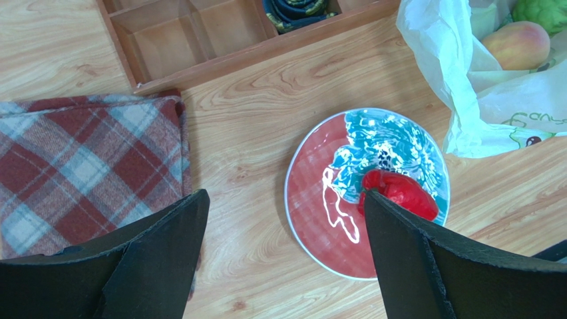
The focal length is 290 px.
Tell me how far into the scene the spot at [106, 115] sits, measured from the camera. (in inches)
Depth: 12.4 in.

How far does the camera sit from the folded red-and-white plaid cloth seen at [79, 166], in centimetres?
32.4 cm, roughly.

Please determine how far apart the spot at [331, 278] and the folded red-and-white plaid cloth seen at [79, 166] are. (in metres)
I'd say 0.336 m.

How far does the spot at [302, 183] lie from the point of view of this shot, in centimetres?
Looks like 35.9 cm.

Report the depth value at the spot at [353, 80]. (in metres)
0.388 m from the camera.

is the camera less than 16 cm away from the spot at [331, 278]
No

